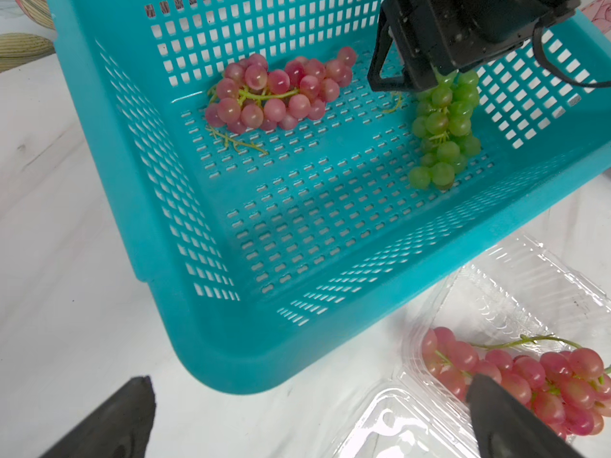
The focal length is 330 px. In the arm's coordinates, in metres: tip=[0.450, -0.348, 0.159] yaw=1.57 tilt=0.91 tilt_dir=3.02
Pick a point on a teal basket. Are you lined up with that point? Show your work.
Teal basket: at (234, 361)
Spot straight below the gripper: (281, 382)
Offset right in the image ≈ -0.026 m
Offset up in the image ≈ 0.010 m
Image right, in the arm's axes = (cos(yaw), sin(yaw)) = (cos(1.57), sin(1.57)) = (0.001, 1.000)
Image up, in the arm's axes = (-sin(yaw), cos(yaw)) = (-1.000, 0.001)
Move = offset right · image right + offset up · image up = -0.026 · (0.001, 1.000) + 0.010 · (-1.000, 0.001) = (-0.010, -0.026) m
Target = tip + move = (0.450, -0.348) + (-0.010, -0.026) = (0.440, -0.374) m
Distance to move = √((-0.010)² + (-0.026)²) = 0.028 m
Lined up (within 0.02 m)? 0.028 ≥ 0.02, so no
